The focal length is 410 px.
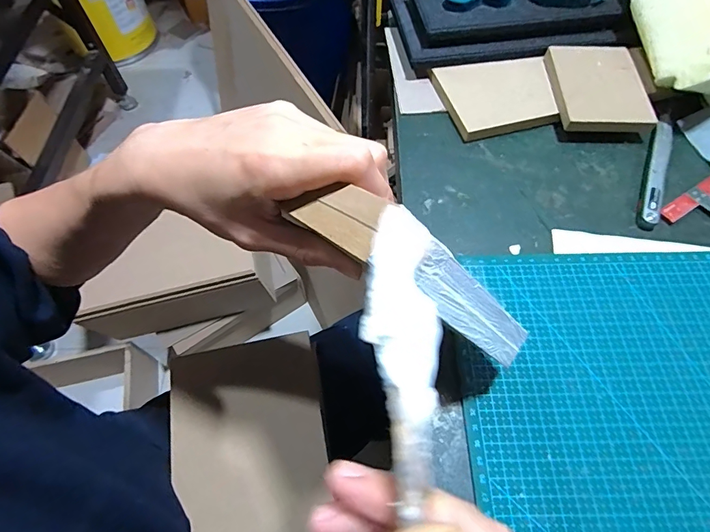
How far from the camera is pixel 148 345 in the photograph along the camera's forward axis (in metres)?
1.085

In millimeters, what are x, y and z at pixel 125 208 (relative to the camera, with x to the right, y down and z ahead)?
(-141, -35, 255)

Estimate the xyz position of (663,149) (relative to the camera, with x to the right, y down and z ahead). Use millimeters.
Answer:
(283, -107, 381)

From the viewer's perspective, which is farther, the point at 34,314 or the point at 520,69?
the point at 520,69

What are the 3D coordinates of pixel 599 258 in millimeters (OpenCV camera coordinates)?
(195, -6, 331)

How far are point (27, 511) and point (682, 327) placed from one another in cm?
43.1

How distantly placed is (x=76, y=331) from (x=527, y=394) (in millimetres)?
1172

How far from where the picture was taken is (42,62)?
1.650m

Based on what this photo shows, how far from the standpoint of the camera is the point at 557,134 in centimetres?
40.6

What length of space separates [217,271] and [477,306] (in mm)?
652

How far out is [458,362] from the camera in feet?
0.966

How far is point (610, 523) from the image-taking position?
0.242 m

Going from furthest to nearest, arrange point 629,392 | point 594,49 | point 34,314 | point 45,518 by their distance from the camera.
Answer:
point 594,49 > point 34,314 > point 629,392 > point 45,518

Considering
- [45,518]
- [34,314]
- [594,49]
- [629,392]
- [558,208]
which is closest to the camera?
[45,518]

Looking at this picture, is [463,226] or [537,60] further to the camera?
[537,60]

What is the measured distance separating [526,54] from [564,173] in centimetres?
14.8

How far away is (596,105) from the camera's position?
0.388 metres

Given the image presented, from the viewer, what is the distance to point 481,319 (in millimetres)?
215

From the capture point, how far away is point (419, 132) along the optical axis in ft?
1.330

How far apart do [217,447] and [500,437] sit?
0.276m

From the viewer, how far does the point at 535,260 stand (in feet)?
1.085

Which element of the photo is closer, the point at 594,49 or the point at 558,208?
the point at 558,208

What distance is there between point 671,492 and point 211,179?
0.319 meters
